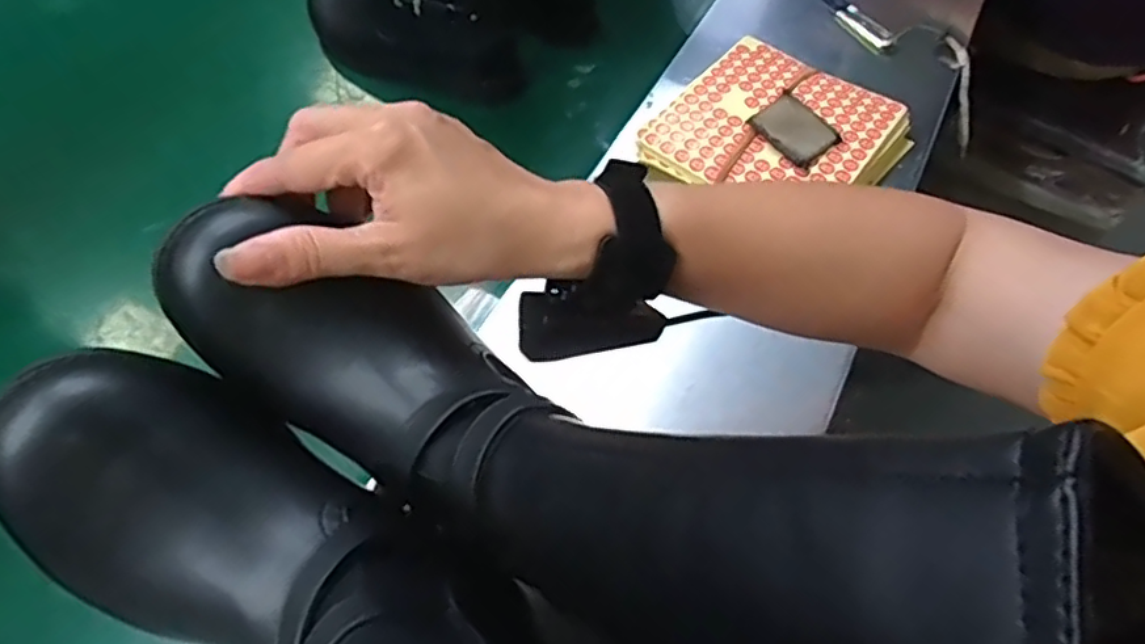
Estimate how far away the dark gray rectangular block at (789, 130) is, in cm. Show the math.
Edges: (768, 105), (823, 155)
True size ≈ 6.0 cm
Size in the image = √((823 - 768)² + (155 - 105)²) = 74 px
Focal length ≈ 740 px
Depth = focal length · true size / size in the image = 740 · 6.0 / 74 = 60.0 cm
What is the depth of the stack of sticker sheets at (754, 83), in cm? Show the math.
Edges: (636, 138), (913, 142)
True size ≈ 23.0 cm
Size in the image = √((913 - 636)² + (142 - 138)²) = 277 px
Depth = focal length · true size / size in the image = 740 · 23.0 / 277 = 61.4 cm
